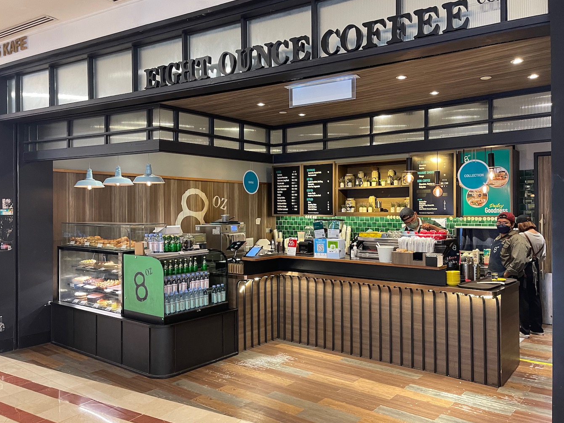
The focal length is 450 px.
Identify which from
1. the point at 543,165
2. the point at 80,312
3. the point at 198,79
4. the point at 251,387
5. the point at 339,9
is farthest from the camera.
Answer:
the point at 543,165

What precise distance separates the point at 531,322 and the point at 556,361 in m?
5.07

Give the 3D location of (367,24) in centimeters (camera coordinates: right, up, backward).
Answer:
(62, 135, -327)

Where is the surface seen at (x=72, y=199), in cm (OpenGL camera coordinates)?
(-309, 18, -676)

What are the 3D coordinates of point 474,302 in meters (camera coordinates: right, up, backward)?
(2.13, -1.00, -5.00)

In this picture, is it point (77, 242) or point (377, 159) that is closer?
point (77, 242)

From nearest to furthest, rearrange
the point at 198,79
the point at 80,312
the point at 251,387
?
the point at 198,79 < the point at 251,387 < the point at 80,312

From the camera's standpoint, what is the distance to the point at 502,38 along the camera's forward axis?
9.52 feet

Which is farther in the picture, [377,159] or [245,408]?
[377,159]

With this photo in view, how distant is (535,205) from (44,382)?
745cm

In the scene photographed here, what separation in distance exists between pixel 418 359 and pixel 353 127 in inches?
138

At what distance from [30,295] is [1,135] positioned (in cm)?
227

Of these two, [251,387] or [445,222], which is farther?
[445,222]

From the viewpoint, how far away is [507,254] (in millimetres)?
6695

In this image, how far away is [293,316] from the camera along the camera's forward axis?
258 inches

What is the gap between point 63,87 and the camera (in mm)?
5520

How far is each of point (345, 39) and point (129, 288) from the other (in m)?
4.03

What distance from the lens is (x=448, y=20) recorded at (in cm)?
296

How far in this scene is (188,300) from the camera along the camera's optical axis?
557cm

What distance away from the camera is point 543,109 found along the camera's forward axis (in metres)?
5.03

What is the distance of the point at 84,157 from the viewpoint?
19.4 feet

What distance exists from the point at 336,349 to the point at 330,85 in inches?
144

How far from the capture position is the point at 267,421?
4104 millimetres
